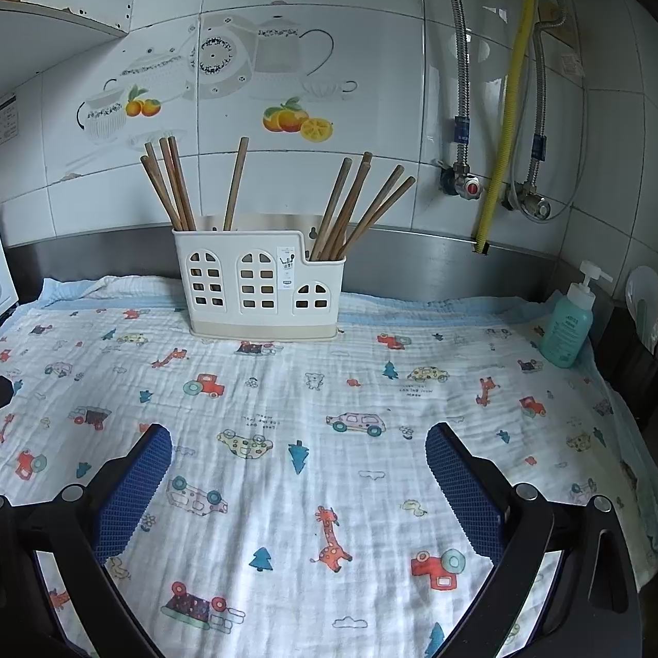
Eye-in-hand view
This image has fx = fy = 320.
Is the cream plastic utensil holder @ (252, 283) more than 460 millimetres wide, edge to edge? no
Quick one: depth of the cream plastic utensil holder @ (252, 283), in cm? approx. 35.1 centimetres
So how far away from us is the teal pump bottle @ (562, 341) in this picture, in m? approx. 0.342 metres
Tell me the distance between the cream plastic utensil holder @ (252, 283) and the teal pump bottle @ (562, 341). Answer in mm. approx. 440 millimetres
